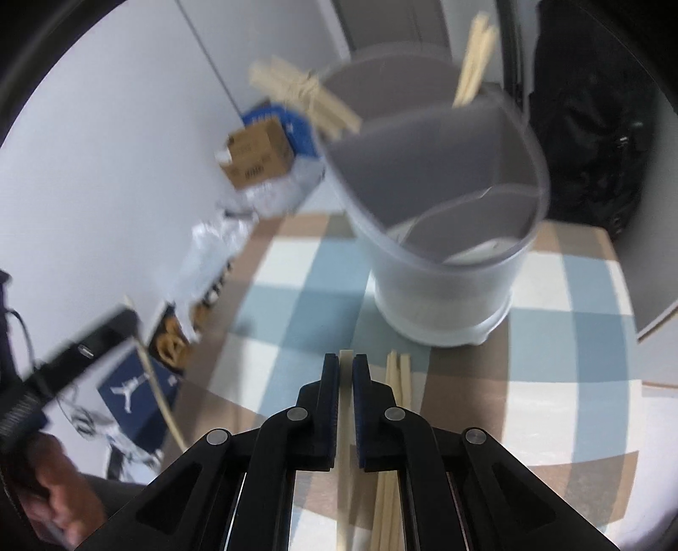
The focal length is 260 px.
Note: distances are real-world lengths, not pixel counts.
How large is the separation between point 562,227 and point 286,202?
0.931m

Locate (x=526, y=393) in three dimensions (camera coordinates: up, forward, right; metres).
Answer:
(-0.073, 0.147, 0.132)

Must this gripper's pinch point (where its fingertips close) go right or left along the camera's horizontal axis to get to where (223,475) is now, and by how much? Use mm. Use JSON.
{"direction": "left", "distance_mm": 34}

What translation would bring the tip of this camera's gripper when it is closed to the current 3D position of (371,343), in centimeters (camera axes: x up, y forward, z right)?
(-0.3, 7.7, 1.9)

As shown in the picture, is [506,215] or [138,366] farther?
[138,366]

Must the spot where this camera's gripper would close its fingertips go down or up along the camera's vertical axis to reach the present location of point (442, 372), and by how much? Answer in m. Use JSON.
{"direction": "down", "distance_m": 0.022}

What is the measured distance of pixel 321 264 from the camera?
0.865 ft

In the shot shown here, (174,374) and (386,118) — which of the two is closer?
(386,118)

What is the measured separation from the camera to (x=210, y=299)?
30.54 inches

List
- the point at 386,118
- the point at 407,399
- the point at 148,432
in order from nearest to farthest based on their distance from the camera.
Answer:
the point at 386,118 → the point at 407,399 → the point at 148,432

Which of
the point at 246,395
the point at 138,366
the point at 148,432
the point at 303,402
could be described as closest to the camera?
the point at 303,402

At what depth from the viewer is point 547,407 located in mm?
135

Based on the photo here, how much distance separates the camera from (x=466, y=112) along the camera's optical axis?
0.349ft

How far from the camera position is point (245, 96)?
95.9cm

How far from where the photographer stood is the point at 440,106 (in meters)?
0.107

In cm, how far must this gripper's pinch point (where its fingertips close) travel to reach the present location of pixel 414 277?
5.5

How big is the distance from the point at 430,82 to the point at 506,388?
212 mm

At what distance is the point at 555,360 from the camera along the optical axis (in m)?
0.149

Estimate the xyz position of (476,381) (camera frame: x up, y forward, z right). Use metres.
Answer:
(-0.064, 0.165, 0.095)

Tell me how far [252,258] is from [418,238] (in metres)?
0.235

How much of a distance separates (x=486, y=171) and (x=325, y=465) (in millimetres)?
178

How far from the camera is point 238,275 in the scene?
28.9 cm

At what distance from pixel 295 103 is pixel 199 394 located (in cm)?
25.7

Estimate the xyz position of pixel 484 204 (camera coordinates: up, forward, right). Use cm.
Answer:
(4.5, 11.2, 7.0)

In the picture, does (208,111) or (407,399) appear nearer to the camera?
(407,399)

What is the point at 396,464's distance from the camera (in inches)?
2.52

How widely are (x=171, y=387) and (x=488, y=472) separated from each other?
0.773 meters
